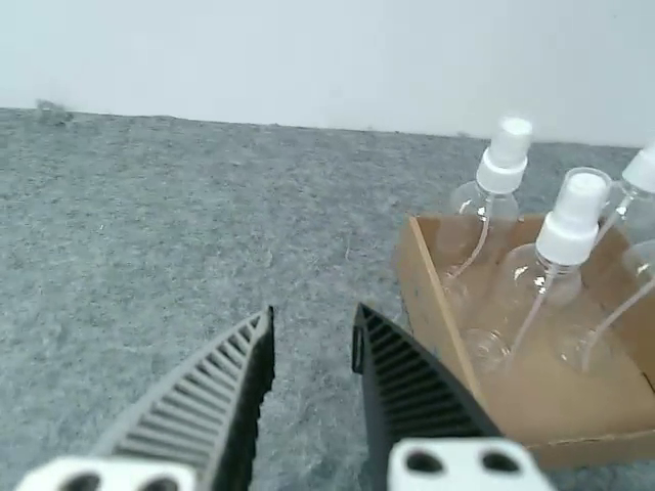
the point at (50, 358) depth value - 32.2 centimetres
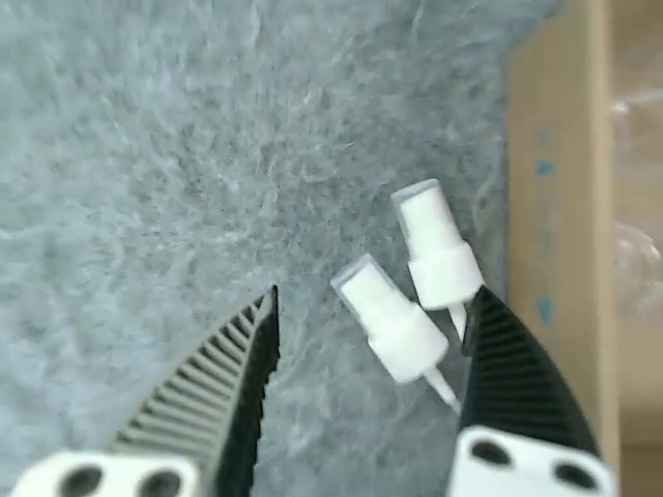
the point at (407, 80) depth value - 16.4 centimetres
